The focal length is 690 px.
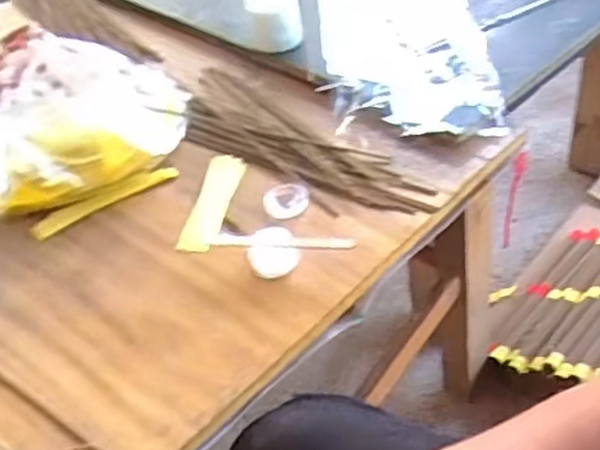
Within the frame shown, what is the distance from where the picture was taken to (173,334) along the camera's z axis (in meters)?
0.543

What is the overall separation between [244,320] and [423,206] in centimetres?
18.6

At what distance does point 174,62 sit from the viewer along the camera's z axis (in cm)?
84.8

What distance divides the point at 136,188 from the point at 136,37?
0.324 m

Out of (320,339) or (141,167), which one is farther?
(141,167)

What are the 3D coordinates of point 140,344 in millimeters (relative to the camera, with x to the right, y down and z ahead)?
(-119, 92, 541)

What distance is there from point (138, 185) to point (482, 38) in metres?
0.418

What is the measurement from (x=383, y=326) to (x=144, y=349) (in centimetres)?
58.0

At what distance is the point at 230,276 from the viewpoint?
0.582 metres

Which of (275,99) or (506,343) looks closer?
(275,99)

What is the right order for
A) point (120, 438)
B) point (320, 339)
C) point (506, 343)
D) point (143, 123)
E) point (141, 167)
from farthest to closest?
point (506, 343), point (143, 123), point (141, 167), point (320, 339), point (120, 438)

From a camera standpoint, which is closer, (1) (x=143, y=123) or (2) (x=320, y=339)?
(2) (x=320, y=339)

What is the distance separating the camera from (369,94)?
687mm

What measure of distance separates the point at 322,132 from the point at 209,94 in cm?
16.4

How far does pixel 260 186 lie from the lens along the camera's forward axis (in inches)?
25.89

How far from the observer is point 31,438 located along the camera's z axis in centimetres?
49.3

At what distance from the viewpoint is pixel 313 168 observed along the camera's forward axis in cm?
65.8

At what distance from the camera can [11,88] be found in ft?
2.656

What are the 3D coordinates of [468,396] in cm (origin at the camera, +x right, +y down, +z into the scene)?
(23.6, 24.0, 92.7)

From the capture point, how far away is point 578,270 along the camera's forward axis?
3.245ft

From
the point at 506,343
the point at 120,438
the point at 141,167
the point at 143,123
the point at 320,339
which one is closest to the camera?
the point at 120,438

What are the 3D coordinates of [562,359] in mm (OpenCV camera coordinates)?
(327, 167, 815)

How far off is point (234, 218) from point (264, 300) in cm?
10.9
